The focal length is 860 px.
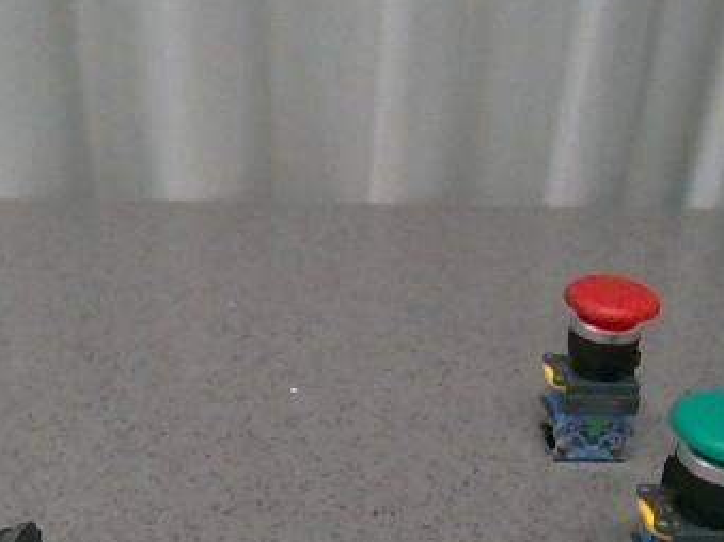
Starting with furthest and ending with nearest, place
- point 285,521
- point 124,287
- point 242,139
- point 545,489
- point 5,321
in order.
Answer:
point 242,139 > point 124,287 > point 5,321 > point 545,489 > point 285,521

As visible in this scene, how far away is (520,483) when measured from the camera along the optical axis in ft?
1.165

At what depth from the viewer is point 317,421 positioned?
39.4 cm

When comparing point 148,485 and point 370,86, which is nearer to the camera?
point 148,485

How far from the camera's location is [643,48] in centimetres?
66.5

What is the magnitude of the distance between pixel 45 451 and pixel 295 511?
118 mm

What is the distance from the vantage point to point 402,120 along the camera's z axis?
0.661m

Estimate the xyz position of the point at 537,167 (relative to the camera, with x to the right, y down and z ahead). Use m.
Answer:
(0.136, -0.079, 0.692)

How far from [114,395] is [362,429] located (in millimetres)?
123

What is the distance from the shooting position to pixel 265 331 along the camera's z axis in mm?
476

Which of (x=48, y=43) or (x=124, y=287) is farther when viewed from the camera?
(x=48, y=43)

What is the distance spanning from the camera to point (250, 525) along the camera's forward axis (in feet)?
1.055

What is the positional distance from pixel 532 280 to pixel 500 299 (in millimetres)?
41

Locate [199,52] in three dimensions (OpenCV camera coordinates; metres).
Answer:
(-0.120, -0.159, 0.637)

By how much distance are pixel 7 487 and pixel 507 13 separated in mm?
488

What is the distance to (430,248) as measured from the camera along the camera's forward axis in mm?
608

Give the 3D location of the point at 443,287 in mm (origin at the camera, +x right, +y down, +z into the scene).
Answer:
(50, 11, 543)

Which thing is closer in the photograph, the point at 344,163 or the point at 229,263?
the point at 229,263

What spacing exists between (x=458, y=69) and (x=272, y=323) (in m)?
0.279

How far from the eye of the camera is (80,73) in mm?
659

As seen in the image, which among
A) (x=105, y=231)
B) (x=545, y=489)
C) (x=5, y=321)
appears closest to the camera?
(x=545, y=489)

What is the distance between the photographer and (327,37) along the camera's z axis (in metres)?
0.651

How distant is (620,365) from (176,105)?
16.34 inches
